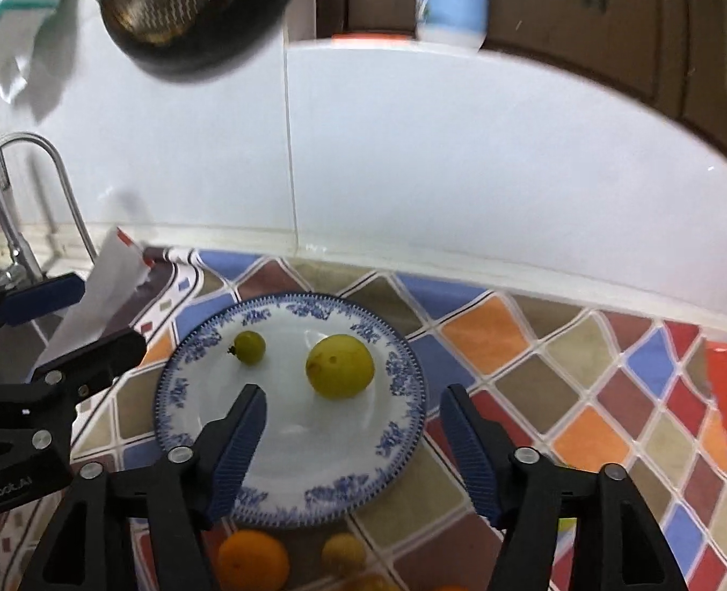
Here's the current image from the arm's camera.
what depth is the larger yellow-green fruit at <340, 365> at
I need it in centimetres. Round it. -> 22 centimetres.
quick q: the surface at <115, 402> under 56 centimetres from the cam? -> Yes.
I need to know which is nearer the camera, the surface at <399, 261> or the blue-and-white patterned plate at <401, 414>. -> The blue-and-white patterned plate at <401, 414>.
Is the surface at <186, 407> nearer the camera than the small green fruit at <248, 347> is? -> Yes.
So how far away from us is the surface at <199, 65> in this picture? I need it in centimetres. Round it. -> 21 centimetres.
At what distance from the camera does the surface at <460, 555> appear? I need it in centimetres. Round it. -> 16 centimetres.
